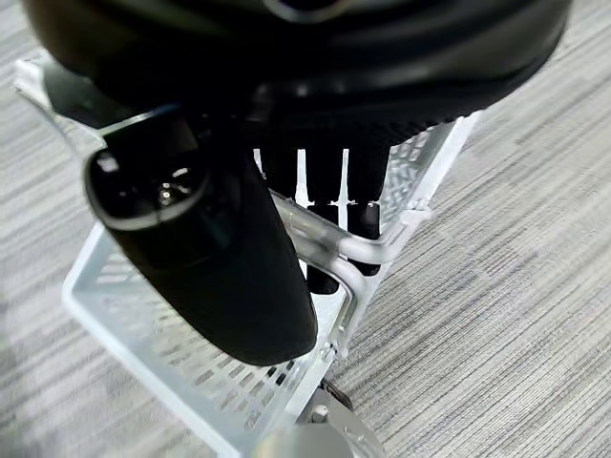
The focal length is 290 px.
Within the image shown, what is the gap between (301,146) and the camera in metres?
0.077

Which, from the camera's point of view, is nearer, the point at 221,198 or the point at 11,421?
the point at 221,198

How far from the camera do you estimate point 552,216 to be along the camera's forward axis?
0.650 m

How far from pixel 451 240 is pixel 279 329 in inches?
25.79

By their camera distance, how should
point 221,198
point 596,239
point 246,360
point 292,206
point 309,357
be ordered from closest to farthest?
point 221,198 < point 246,360 < point 292,206 < point 309,357 < point 596,239

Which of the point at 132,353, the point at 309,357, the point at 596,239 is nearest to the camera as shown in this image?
the point at 132,353

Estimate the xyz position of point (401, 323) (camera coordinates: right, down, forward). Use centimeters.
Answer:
(20.0, 17.9, 59.6)

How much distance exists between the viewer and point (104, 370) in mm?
591

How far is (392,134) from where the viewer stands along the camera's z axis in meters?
0.067

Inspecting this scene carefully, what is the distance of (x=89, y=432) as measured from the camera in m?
0.557

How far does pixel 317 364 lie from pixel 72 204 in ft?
2.592

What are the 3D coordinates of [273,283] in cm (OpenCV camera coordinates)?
(-0.8, 1.2, 7.2)

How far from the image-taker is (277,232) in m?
0.070

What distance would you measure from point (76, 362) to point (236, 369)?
52.7cm

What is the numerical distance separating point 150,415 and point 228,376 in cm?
42.1

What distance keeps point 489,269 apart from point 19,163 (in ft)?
3.879

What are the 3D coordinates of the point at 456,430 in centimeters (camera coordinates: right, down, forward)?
(28.3, 36.0, 53.6)

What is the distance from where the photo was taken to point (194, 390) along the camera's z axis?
25.0 centimetres

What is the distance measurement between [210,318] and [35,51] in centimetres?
127.7

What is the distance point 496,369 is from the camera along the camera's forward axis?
22.20 inches

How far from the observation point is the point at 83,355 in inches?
23.71
